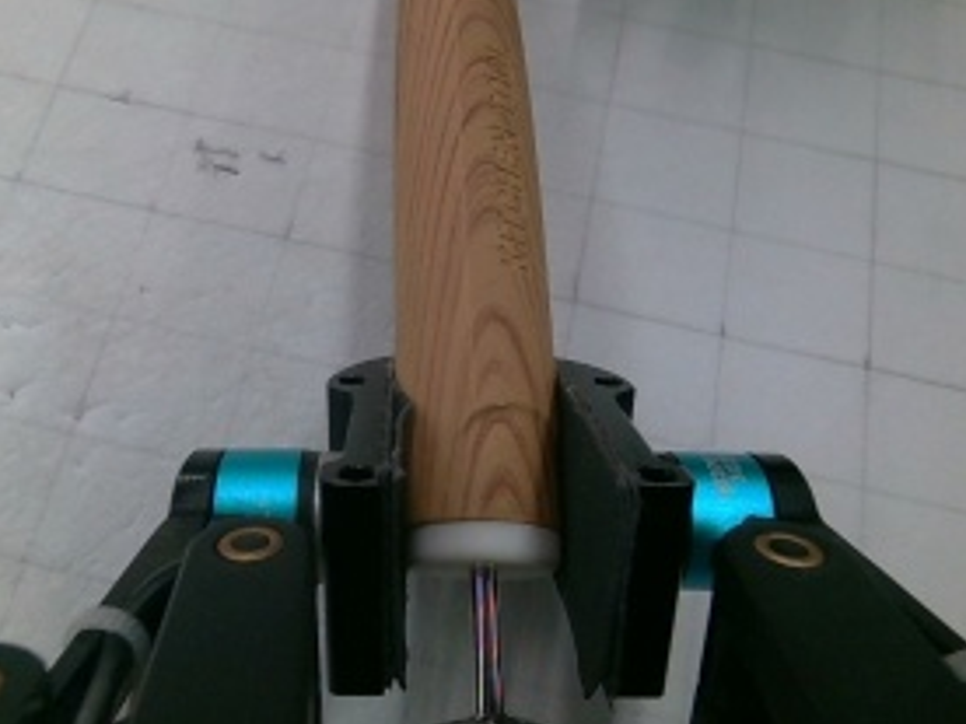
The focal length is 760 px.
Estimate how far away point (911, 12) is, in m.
0.143
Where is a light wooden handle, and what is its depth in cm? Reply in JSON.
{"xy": [470, 194], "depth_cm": 8.9}
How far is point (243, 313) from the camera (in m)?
0.122
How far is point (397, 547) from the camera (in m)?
0.074
